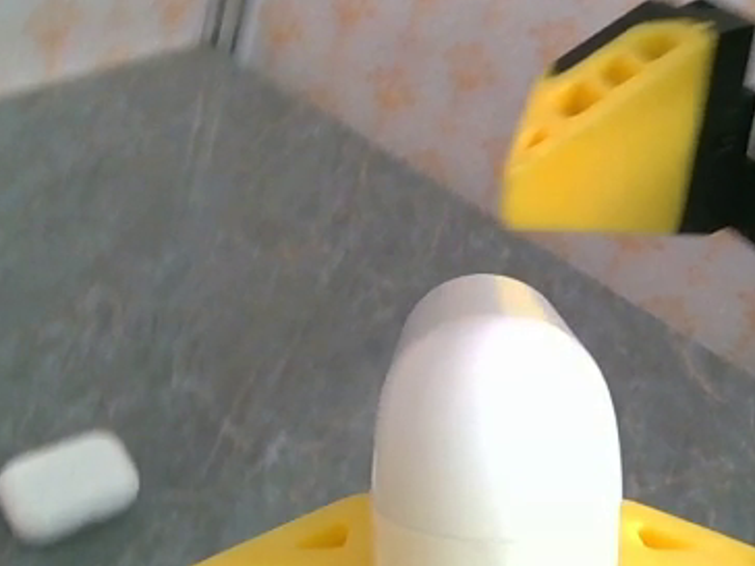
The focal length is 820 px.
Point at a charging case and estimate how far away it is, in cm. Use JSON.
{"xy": [494, 469], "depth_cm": 6.0}
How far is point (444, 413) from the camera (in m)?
0.062
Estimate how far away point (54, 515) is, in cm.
37.8
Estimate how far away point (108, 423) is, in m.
0.446
